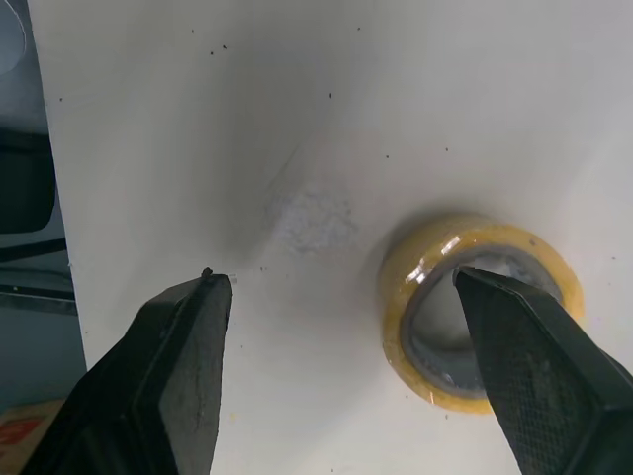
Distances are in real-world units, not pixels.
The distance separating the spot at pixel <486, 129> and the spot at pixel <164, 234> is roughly 4 in.
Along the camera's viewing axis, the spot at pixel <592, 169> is 4 in out.
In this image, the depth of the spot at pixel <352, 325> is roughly 5 in.
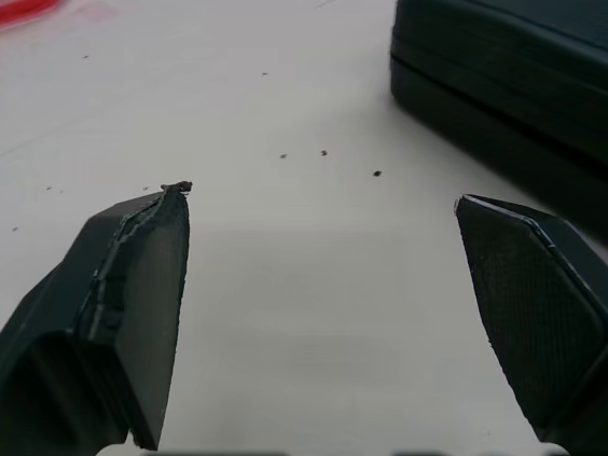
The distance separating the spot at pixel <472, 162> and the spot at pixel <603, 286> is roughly 7 in.
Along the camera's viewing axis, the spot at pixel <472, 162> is 9 in out.
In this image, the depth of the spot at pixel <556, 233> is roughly 3 in.
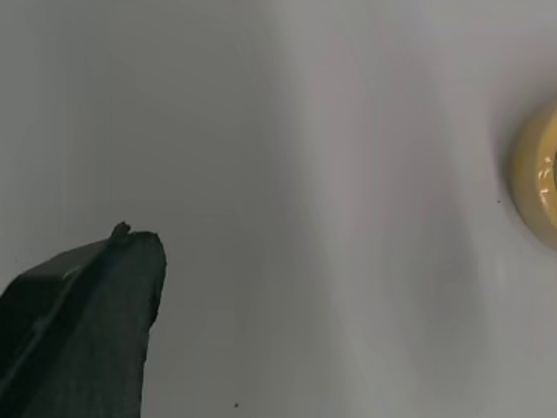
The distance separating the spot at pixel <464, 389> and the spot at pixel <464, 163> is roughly 2 in.
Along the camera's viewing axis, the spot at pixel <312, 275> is 5 in out.
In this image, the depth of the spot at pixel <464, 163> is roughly 5 in.
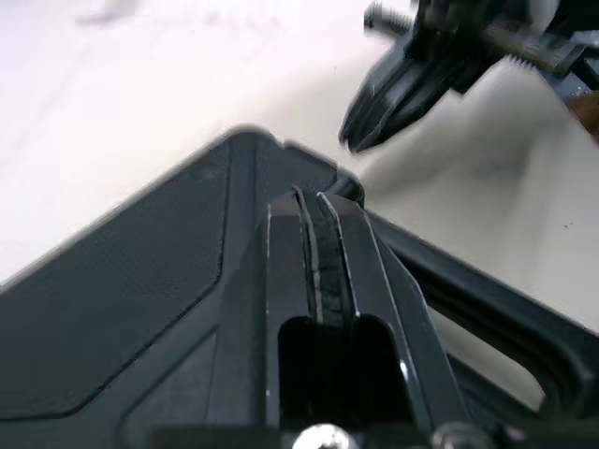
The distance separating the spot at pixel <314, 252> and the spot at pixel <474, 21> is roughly 5 in.
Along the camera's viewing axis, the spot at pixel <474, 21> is 6 in out.
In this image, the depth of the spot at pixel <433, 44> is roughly 6 in.
